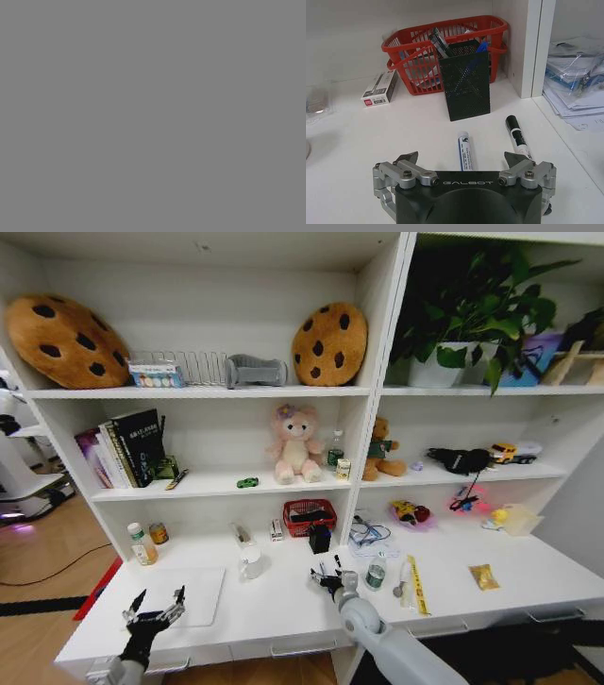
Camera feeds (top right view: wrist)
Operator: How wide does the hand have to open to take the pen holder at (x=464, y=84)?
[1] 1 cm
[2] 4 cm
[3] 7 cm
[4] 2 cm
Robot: [3] 7 cm
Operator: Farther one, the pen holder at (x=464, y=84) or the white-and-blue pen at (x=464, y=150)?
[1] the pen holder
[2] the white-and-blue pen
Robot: [1] the pen holder
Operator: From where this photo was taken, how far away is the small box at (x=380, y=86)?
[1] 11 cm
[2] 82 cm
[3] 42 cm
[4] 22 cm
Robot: [3] 42 cm
